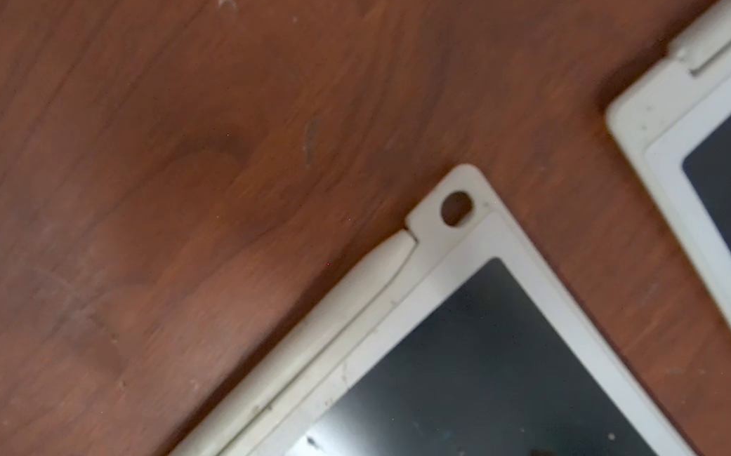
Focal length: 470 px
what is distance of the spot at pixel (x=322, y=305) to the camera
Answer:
119 mm.
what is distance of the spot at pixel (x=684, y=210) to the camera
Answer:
133 mm.
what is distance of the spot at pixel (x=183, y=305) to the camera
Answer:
112 mm.
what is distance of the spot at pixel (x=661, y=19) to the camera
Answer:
119 mm.
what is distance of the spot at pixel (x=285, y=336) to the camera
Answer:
120 mm.
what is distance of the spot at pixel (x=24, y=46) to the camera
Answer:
89 mm.
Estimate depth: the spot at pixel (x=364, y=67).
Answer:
106 mm.
